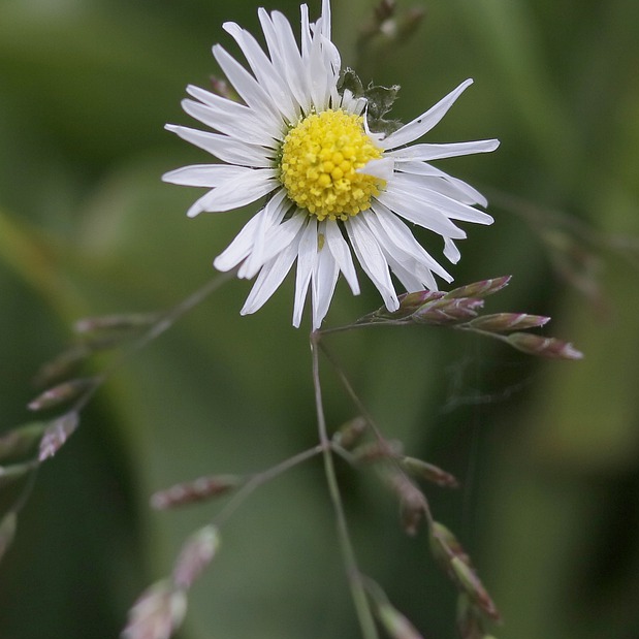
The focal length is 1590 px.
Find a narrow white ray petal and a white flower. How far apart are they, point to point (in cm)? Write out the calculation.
Narrow white ray petal: at (444, 150), depth ≈ 9.9 cm
White flower: at (319, 173), depth ≈ 10.2 cm
Gap in the image plane ≈ 0.8 cm
Depth gap = 10.2 - 9.9 = 0.3 cm
Straight-line distance = √(gap in the image plane² + depth gap²) = √(0.8² + 0.3²) = 0.9 cm
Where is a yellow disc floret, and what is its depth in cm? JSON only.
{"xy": [328, 165], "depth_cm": 10.2}
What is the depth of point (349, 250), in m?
0.10
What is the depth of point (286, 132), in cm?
10.3
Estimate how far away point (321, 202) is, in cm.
10.1
